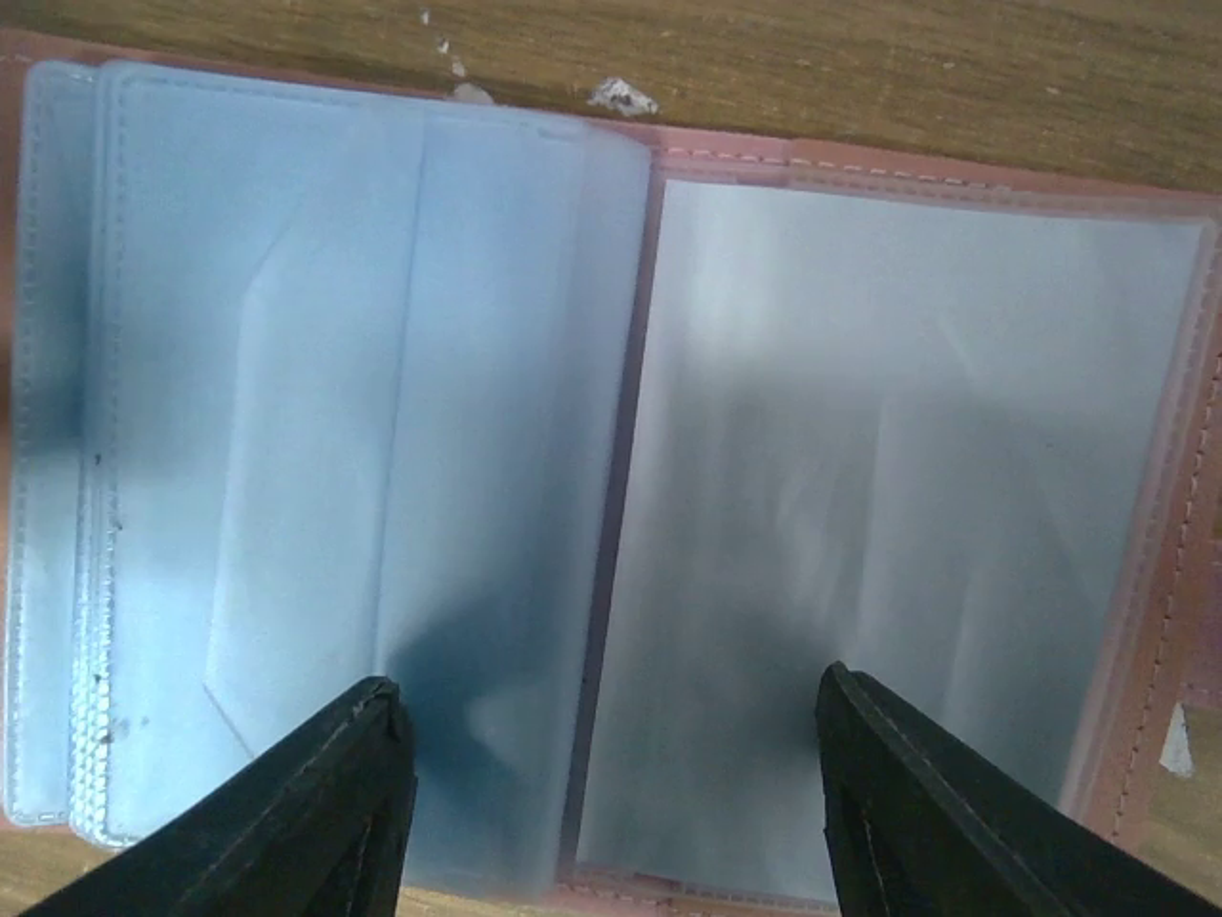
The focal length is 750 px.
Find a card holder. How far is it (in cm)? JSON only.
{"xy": [58, 142], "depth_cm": 9.3}
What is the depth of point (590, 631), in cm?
10.1
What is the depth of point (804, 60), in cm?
9.3
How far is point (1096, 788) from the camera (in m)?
0.100
